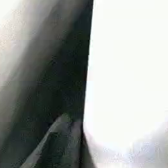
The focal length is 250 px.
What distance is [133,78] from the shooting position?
3.69 inches

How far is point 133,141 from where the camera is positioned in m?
0.084

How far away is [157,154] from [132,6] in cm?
6.1

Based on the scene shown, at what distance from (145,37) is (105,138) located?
0.043m

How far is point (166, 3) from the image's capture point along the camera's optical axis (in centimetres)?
10.1

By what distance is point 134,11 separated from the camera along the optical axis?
0.339ft

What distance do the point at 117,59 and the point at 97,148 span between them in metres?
0.035

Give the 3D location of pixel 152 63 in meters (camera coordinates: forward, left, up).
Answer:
(0.094, -0.026, 0.008)

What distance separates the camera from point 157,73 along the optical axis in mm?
92

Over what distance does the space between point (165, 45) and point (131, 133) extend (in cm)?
3.7

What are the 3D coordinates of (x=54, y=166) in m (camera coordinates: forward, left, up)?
(0.070, 0.008, -0.023)

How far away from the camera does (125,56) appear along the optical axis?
98mm

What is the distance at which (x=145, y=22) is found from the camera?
0.100 m

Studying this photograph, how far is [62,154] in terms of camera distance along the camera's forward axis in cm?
7.5

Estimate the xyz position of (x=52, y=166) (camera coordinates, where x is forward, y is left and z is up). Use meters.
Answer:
(0.070, 0.009, -0.023)

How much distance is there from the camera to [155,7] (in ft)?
0.333
